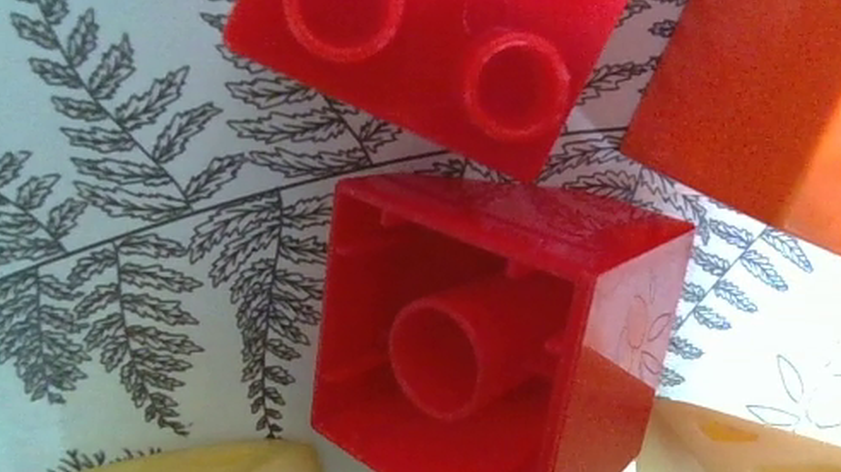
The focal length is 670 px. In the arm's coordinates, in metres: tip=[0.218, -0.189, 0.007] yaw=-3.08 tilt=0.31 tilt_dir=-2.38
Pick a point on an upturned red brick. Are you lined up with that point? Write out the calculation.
Upturned red brick: pixel (484, 366)
Spot straight below the gripper: (468, 433)
Error right in the image ≈ -0.005 m (measured in the arm's xy plane; from this camera angle, the point appears right of the landing spot)
Error up in the image ≈ 0.024 m
Image right, in the arm's axes = (cos(yaw), sin(yaw)) = (cos(-3.08), sin(-3.08)) = (-0.998, -0.062)
Image up, in the arm's axes = (-sin(yaw), cos(yaw)) = (0.062, -0.998)
Move = error right · image right + error up · image up = -0.005 · (-0.998, -0.062) + 0.024 · (0.062, -0.998) = (0.006, -0.024) m
New position = tip + move = (0.218, -0.189) + (0.006, -0.024) = (0.224, -0.213) m
Length of the move = √(0.006² + (-0.024)²) = 0.025 m
Lined up (within 0.02 m)? 0.025 ≥ 0.02, so no
